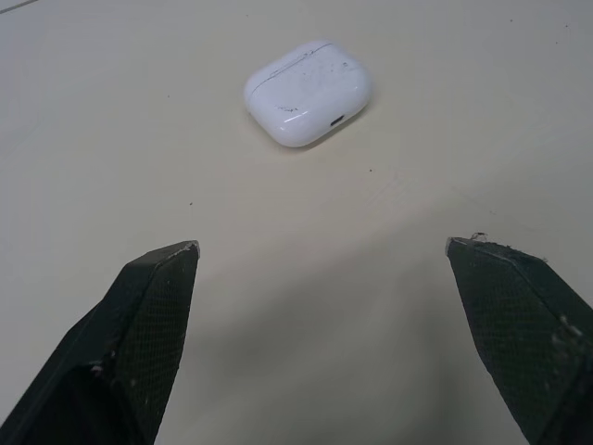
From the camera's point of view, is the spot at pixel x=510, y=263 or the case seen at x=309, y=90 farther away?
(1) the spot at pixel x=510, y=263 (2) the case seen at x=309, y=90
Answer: 2
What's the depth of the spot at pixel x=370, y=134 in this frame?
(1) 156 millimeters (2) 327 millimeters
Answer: 1
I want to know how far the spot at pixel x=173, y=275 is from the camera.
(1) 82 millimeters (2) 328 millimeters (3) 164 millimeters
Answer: 1
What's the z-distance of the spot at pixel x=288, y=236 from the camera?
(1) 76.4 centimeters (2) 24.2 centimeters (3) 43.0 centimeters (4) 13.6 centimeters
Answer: 4
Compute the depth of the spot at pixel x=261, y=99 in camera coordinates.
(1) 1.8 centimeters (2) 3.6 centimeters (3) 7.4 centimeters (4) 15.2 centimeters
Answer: 4
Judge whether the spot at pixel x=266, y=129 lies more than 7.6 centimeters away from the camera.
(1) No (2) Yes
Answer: 2
